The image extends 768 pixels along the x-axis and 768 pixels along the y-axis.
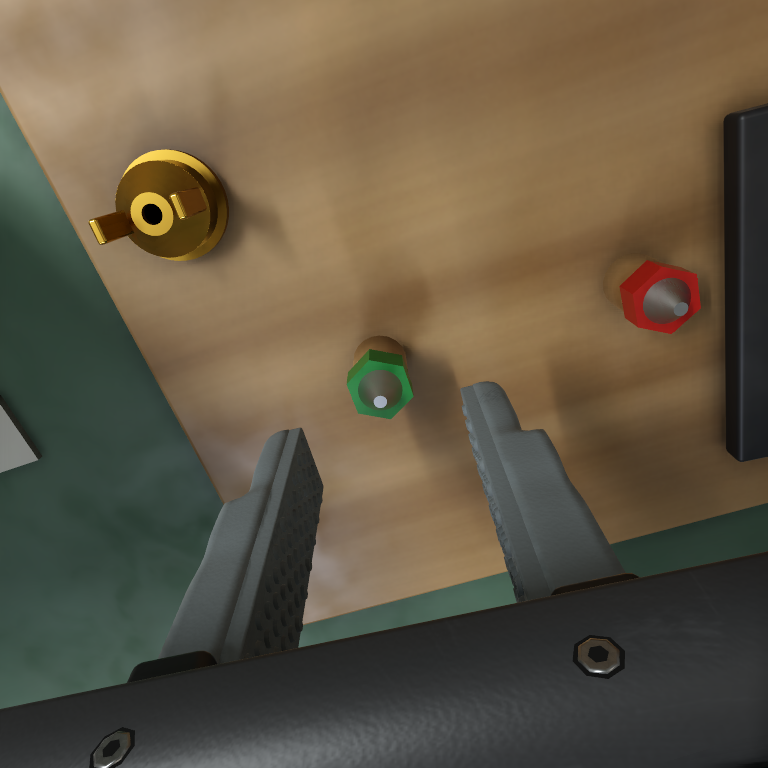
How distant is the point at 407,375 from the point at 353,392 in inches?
0.71

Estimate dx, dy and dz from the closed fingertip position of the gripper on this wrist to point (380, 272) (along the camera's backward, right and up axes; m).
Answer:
(-0.038, -0.003, 0.052)

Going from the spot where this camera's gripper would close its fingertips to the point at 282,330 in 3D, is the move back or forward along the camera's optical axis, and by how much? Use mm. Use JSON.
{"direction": "forward", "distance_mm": 46}

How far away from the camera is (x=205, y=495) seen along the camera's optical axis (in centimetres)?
23.9

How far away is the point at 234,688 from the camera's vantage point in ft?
0.203

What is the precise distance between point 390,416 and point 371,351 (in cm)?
2.2

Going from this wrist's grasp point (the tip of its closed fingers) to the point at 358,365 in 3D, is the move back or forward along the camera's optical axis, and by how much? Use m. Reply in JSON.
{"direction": "forward", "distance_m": 0.029}

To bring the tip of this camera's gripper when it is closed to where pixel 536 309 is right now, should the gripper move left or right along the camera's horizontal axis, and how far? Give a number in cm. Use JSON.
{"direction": "right", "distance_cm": 5.1}

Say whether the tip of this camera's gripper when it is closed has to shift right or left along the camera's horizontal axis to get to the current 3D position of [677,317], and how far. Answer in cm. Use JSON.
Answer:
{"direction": "right", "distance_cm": 8.3}

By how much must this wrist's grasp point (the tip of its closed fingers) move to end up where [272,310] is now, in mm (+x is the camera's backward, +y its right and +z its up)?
(-43, -40, 40)

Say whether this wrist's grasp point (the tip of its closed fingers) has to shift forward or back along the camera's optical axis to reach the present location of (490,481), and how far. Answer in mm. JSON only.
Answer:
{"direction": "back", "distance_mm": 46}

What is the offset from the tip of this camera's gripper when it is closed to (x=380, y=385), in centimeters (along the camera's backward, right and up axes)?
(-2.1, -0.2, 1.4)

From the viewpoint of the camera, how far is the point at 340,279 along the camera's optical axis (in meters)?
0.191

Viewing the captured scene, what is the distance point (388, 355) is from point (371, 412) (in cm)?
1.9

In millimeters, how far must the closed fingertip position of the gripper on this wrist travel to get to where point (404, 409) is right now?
59

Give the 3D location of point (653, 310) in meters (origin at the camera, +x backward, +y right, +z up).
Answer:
(-0.166, 0.079, 0.022)

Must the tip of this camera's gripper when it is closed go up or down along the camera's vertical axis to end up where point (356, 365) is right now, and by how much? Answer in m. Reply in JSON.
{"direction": "up", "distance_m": 0.021}

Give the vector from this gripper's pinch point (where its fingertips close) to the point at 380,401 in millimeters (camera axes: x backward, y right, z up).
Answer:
(-19, -2, 9)

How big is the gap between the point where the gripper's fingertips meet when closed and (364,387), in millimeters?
28

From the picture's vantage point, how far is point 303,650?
0.064m
